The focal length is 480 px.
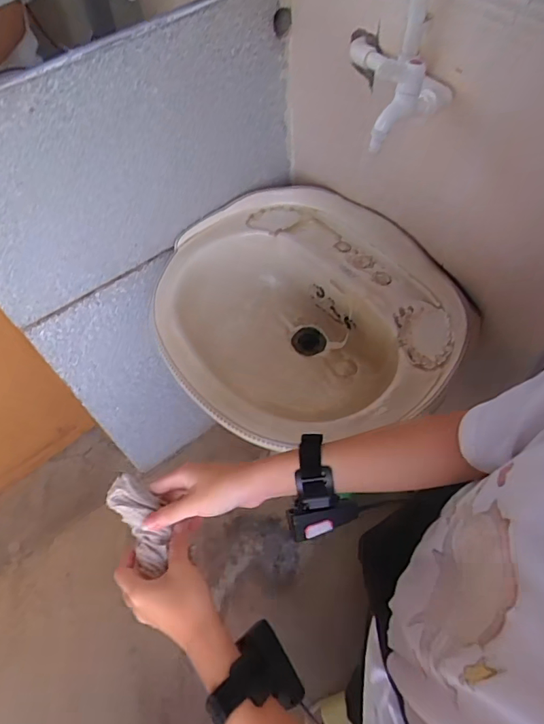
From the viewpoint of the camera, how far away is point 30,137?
650 mm

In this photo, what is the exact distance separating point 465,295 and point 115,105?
0.612m

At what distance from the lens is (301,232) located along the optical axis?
36.09 inches

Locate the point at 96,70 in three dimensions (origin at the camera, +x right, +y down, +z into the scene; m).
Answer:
(-0.238, -0.397, 0.653)

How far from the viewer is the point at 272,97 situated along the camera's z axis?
34.55 inches

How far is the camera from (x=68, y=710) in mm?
1157

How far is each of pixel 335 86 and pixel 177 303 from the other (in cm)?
48.8

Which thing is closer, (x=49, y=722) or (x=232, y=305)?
(x=232, y=305)

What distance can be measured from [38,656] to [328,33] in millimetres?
1494

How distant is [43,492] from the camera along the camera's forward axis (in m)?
1.416

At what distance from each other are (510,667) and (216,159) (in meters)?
0.863

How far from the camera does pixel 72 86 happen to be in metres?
0.644

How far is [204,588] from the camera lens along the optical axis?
42.5 centimetres

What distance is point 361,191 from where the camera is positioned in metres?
0.923

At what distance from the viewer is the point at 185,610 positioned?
407 millimetres

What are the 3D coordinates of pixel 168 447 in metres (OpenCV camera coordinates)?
(-0.318, 0.266, 1.482)

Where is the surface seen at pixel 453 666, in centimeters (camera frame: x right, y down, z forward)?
(10.8, 18.1, 28.5)

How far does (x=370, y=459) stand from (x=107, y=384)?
2.569 ft

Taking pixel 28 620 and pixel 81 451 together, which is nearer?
pixel 28 620

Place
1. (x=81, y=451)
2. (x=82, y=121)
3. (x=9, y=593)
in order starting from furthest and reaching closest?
(x=81, y=451)
(x=9, y=593)
(x=82, y=121)

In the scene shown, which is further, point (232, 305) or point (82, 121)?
point (232, 305)

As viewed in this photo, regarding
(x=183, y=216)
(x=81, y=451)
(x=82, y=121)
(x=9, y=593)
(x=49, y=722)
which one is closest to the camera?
(x=82, y=121)

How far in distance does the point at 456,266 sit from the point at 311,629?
0.899 m
